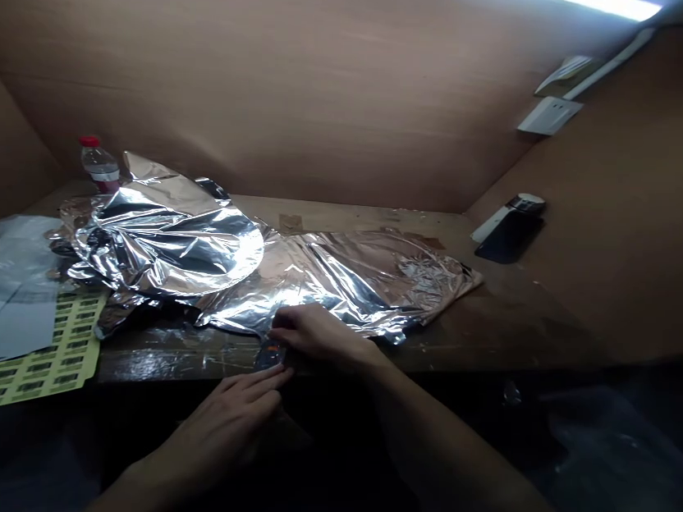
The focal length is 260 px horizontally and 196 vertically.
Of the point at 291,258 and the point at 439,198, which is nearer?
the point at 291,258

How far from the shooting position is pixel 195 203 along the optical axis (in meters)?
0.490

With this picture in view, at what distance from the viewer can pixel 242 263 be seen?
17.13 inches

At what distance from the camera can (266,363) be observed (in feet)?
1.214

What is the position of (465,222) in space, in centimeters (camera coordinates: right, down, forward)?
(38.8, -14.7, 87.5)

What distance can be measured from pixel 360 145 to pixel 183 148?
430mm

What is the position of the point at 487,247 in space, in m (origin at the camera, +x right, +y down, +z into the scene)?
(0.377, -0.034, 0.736)

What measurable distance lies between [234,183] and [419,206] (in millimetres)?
572

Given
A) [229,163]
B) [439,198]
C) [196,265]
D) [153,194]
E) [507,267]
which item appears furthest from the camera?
[439,198]

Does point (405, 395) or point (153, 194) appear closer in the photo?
point (405, 395)

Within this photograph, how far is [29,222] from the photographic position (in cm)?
39.7

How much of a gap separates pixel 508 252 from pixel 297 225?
0.553 m

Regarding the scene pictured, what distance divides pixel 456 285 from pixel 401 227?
0.876 ft

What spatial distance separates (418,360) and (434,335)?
0.225ft

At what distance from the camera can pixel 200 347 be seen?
364mm

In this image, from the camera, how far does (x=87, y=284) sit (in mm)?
375

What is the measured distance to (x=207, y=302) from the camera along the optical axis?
0.395m

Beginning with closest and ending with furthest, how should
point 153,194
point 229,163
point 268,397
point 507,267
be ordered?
point 268,397
point 153,194
point 229,163
point 507,267

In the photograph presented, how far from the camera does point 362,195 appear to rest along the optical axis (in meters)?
0.778

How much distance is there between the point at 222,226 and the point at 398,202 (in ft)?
1.859

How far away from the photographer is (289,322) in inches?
14.55

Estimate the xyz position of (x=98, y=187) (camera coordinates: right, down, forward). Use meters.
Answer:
(-0.566, -0.213, 0.519)

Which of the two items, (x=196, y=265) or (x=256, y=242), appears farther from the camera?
(x=256, y=242)
